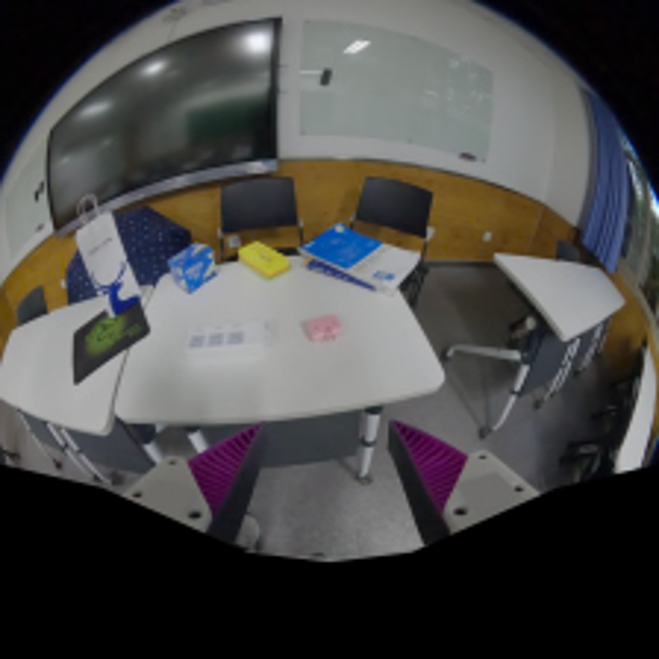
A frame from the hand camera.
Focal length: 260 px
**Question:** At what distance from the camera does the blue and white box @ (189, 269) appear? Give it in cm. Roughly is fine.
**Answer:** 59cm

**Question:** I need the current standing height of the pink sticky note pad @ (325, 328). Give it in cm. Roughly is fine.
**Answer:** 3cm

